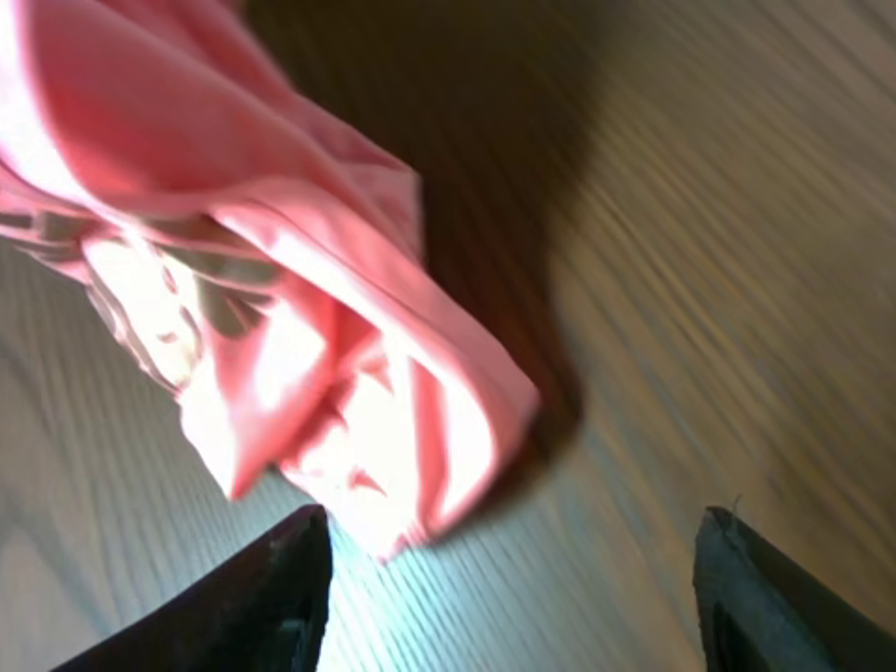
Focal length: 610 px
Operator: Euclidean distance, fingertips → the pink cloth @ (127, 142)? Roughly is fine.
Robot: 140 millimetres in a straight line.
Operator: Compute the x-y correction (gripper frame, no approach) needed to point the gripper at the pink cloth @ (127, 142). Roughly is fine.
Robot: Move the gripper 98 millimetres to the left and 52 millimetres up.
